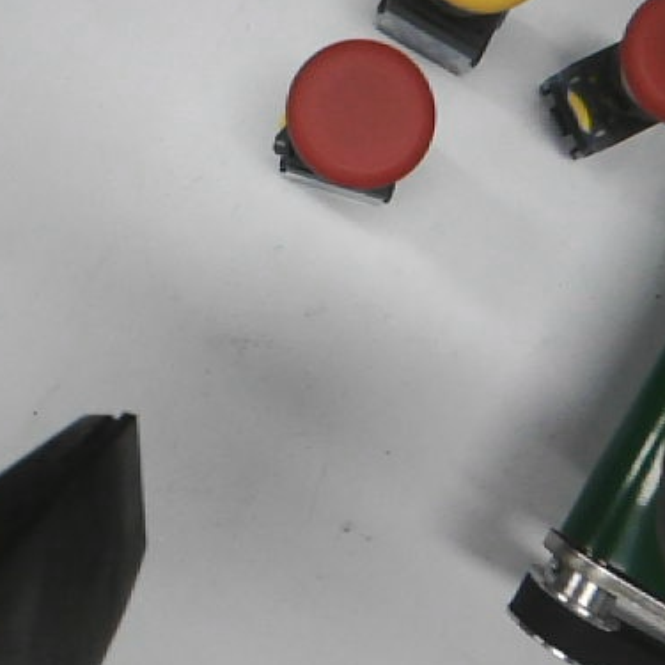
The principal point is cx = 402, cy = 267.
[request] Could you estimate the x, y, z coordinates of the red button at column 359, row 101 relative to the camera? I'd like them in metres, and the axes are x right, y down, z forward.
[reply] (-0.011, -0.042, 0.220)
